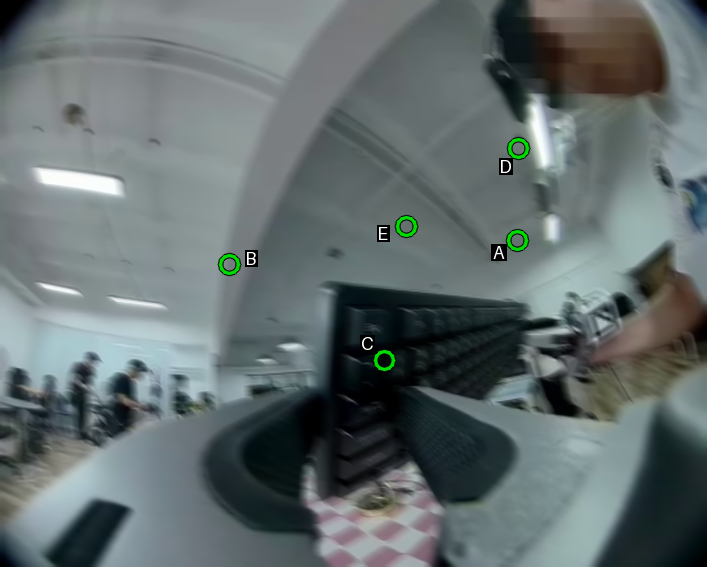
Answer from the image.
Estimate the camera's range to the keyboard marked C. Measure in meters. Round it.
about 0.1 m
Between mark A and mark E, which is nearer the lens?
mark E
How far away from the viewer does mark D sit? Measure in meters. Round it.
about 1.9 m
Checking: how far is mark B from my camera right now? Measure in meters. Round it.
about 1.5 m
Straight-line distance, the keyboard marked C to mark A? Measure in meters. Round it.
about 6.1 m
